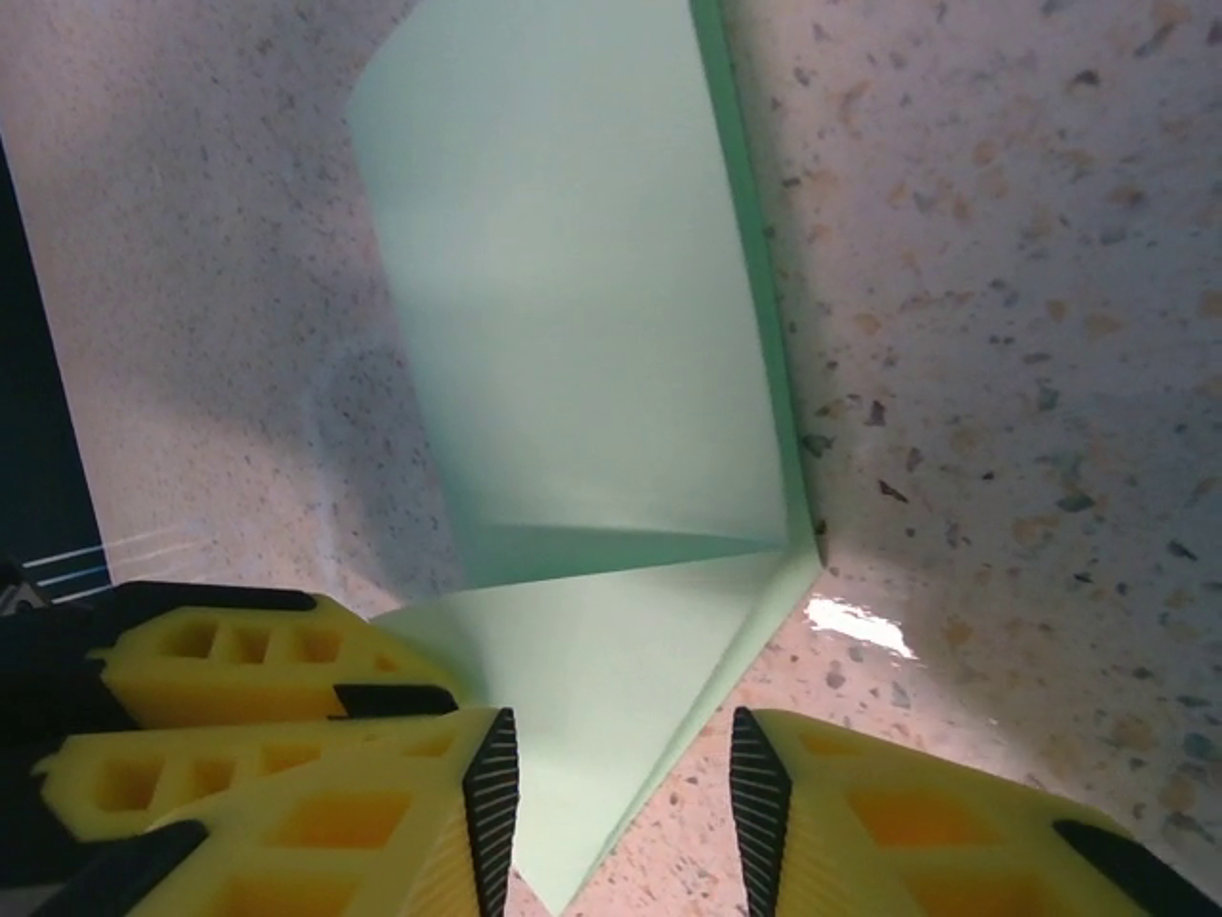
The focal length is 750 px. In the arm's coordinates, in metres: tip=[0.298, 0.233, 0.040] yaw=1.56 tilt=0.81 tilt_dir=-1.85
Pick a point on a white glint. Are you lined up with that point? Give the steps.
White glint: pixel (846, 619)
Spot straight below the gripper: (773, 650)
Offset right in the picture ≈ 0.011 m
Offset up in the picture ≈ 0.009 m
Picture right, in the arm's axes = (cos(yaw), sin(yaw)) = (cos(1.56), sin(1.56)) = (0.011, 1.000)
Picture up, in the arm's axes = (-sin(yaw), cos(yaw)) = (-1.000, 0.011)
Move = offset right × picture right + offset up × picture up = 0.011 × (0.011, 1.000) + 0.009 × (-1.000, 0.011) = (-0.009, 0.011) m
Target = tip + move = (0.298, 0.233) + (-0.009, 0.011) = (0.289, 0.244) m
Distance to move = √((-0.009)² + 0.011²) = 0.014 m
Lined up (within 0.02 m)? 0.014 < 0.02, so yes
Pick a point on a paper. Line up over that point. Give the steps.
Paper: pixel (545, 144)
Spot straight below the gripper: (773, 650)
Offset right in the picture ≈ -0.048 m
Offset up in the picture ≈ 0.078 m
Picture right, in the arm's axes = (cos(yaw), sin(yaw)) = (cos(1.56), sin(1.56)) = (0.011, 1.000)
Picture up, in the arm's axes = (-sin(yaw), cos(yaw)) = (-1.000, 0.011)
Move = offset right × picture right + offset up × picture up = -0.048 × (0.011, 1.000) + 0.078 × (-1.000, 0.011) = (-0.079, -0.047) m
Target = tip + move = (0.298, 0.233) + (-0.079, -0.047) = (0.219, 0.186) m
Distance to move = √((-0.079)² + (-0.047)²) = 0.092 m
Lined up already (within 0.02 m)? 0.092 ≥ 0.02, so no
